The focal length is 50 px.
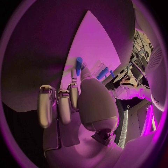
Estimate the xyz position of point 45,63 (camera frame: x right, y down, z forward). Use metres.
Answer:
(-0.081, -0.036, 0.080)

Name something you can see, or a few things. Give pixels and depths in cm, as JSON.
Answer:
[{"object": "small blue peg", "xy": [78, 65], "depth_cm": 11.3}]

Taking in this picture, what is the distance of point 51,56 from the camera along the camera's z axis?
77 millimetres

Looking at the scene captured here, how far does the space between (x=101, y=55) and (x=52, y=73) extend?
154 millimetres

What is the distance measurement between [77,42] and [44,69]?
0.295ft

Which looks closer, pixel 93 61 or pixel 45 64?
pixel 45 64

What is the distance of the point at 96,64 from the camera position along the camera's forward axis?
16.2 cm

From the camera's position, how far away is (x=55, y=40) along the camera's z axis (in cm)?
5.9

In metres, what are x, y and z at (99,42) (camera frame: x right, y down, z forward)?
(0.042, -0.082, 0.095)

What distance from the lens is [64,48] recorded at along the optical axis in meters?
0.079

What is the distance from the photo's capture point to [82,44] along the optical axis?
86 mm

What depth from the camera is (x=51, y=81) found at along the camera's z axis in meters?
0.127

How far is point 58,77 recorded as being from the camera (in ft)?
0.434

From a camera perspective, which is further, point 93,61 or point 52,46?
point 93,61

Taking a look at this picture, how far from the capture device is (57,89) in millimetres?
175

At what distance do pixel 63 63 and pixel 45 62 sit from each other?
0.041 m

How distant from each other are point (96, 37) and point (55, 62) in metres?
0.103

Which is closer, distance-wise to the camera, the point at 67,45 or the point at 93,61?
the point at 67,45
